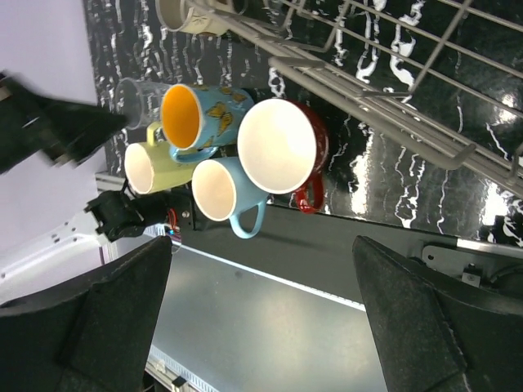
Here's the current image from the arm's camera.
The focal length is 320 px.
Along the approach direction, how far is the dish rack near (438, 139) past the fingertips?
~3.3 inches.
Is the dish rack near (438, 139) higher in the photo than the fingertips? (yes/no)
Yes.
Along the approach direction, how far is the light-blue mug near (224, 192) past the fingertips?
~8.6 inches.
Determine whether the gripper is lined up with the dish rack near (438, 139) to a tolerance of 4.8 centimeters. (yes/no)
No.
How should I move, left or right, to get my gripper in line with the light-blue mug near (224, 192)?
Left.
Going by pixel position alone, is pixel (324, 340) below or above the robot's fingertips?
Below.
